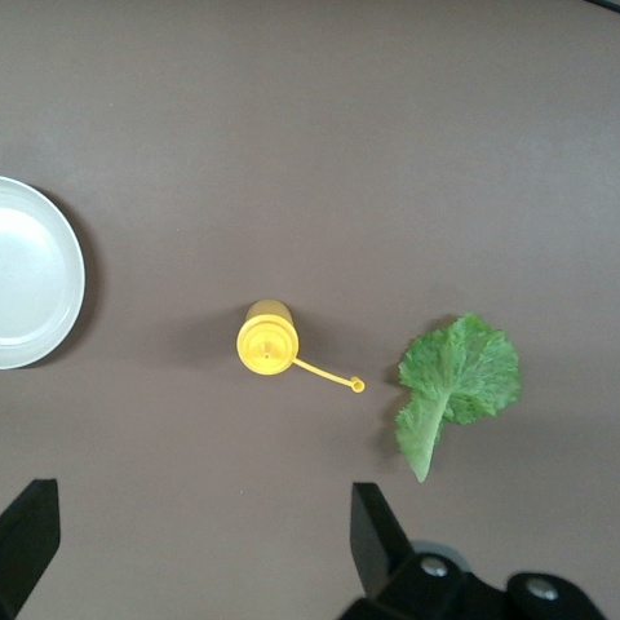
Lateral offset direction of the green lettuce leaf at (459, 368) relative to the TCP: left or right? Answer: With the gripper as reference, the green lettuce leaf at (459, 368) sits to the right.
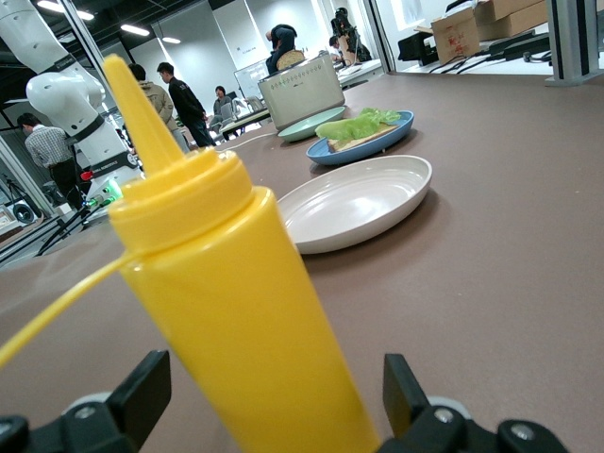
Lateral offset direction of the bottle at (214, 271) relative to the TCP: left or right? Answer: With the gripper as reference, the bottle at (214, 271) sits to the left.
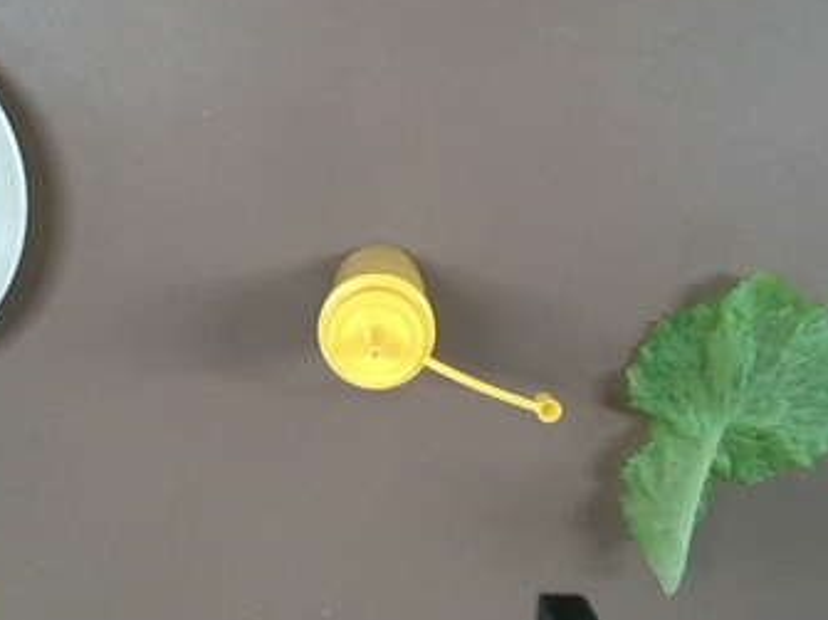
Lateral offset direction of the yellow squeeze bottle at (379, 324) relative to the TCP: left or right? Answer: With the gripper as reference, the yellow squeeze bottle at (379, 324) sits to the right.
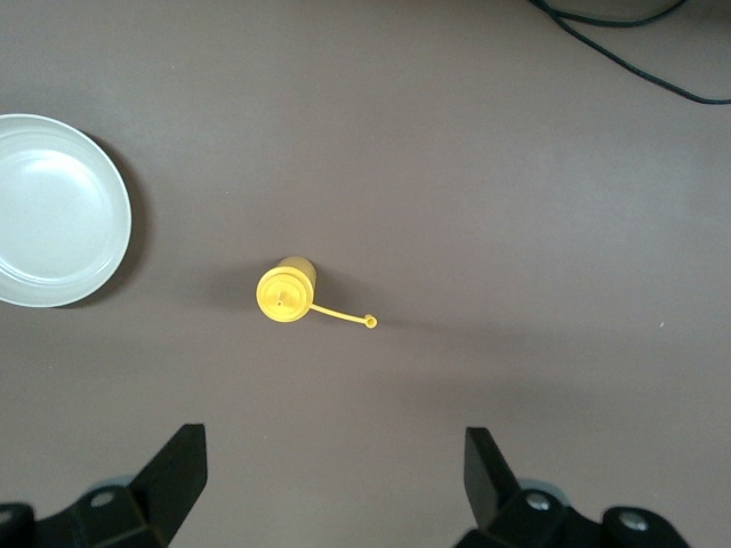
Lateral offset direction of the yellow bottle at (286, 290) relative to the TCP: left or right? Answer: With the gripper as reference, the yellow bottle at (286, 290) sits to the left.
